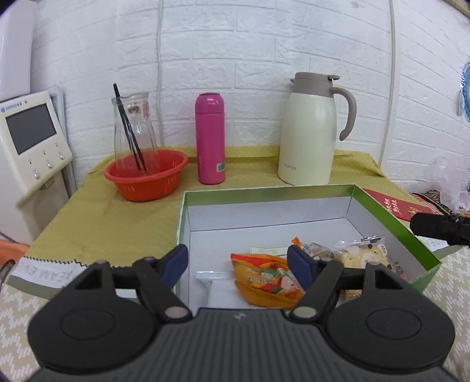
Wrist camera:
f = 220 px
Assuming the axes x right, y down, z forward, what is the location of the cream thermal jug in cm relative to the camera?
(13.9, -15.0, 42.2)

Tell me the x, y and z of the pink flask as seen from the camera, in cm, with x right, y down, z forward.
(-6.5, -18.1, 40.7)

